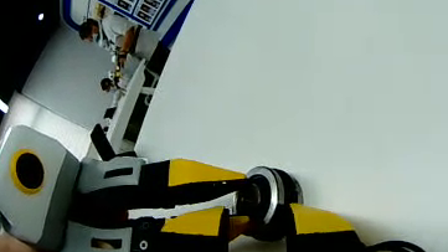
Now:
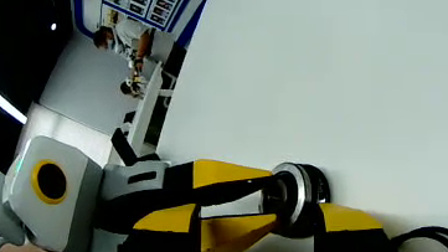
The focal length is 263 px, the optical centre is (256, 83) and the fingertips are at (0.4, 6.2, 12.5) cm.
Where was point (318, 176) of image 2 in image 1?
[291, 182]
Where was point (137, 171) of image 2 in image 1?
[113, 167]
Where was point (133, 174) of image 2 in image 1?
[110, 169]
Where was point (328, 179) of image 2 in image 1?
[301, 185]
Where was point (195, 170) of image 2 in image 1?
[171, 169]
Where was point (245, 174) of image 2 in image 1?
[219, 175]
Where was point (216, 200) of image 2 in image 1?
[190, 199]
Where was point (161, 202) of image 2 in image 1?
[137, 199]
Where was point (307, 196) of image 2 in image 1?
[279, 200]
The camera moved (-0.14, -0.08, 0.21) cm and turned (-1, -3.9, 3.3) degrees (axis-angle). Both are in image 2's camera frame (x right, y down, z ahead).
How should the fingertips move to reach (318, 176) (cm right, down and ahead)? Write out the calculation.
Same point in image 1: (291, 182)
Lens distortion: small
With the camera's turn undone = (291, 182) rotated by (1, 3.9, -3.3) degrees = (315, 175)
Parallax in x = 315 - 318 = -3 px, too small to triangulate
Estimated depth ≈ 13.2 cm
Right of the camera ≈ 3.3 cm
Down from the camera ≈ 5.0 cm
Offset = (right, down, depth) - fingertips = (3.3, 5.0, 13.2) - (0.4, 6.2, 12.5) = (2.9, -1.2, 0.7) cm
Between the fingers? maybe
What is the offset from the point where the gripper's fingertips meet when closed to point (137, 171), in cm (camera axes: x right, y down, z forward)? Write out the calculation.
Same point in image 1: (113, 167)
Lens distortion: too large to triangulate
Estimated depth ≈ 16.7 cm
Right of the camera ≈ -8.6 cm
Down from the camera ≈ 6.3 cm
Offset = (right, down, depth) - fingertips = (-8.6, 6.3, 16.7) - (0.4, 6.2, 12.5) = (-9.0, 0.1, 4.2) cm
Between the fingers? no
